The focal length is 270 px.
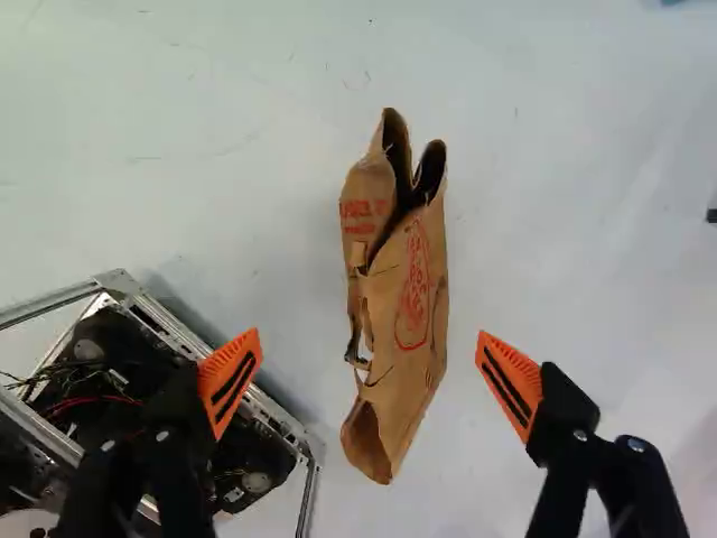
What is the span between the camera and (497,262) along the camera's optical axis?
1.782 feet

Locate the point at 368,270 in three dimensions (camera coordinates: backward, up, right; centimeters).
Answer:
(-21.9, 0.8, -0.1)

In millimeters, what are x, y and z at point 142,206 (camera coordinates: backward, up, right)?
(-505, 141, -435)

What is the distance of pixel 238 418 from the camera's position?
531mm

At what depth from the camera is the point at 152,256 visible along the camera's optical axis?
532 mm

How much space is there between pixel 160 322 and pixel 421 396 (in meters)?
0.486

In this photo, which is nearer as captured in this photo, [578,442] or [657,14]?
[578,442]

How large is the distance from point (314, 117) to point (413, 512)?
101.6 centimetres

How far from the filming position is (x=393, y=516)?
29.70 inches

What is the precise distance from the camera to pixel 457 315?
0.576 meters

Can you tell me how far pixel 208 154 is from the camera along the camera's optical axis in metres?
0.481

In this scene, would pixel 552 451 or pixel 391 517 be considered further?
pixel 391 517

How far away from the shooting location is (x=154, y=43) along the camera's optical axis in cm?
43.0

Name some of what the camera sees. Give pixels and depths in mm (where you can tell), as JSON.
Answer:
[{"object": "brown bag", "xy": [417, 295]}, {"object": "floor", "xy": [570, 247], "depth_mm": 536}]

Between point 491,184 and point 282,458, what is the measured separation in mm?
675

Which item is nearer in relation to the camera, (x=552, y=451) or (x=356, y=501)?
(x=552, y=451)

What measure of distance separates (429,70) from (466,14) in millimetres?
100

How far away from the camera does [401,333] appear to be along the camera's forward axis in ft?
1.072
